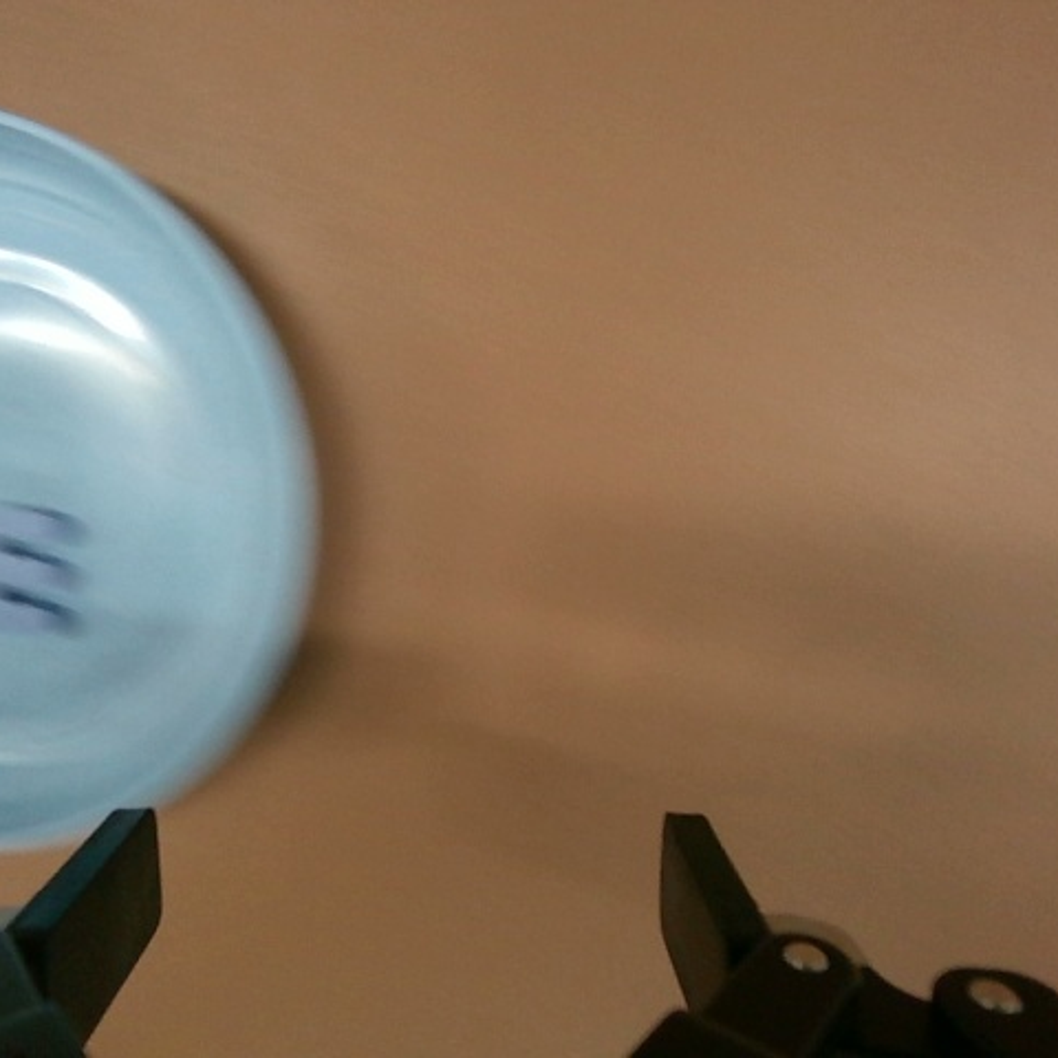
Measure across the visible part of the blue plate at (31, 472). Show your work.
Physical span ≈ 18.8 cm
Edges: (33, 124), (33, 843)
Apparent span = 843 - 124 = 719 px
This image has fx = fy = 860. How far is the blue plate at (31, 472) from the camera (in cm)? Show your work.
Distance = focal length · physical span / apparent span = 860 · 18.8 / 719 = 22.5 cm
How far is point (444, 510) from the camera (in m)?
0.24
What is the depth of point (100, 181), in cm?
21.3
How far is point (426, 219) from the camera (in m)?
0.23
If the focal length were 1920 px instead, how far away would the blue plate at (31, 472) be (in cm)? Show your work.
Distance = focal length · physical span / apparent span = 1920 · 18.8 / 719 = 50.2 cm
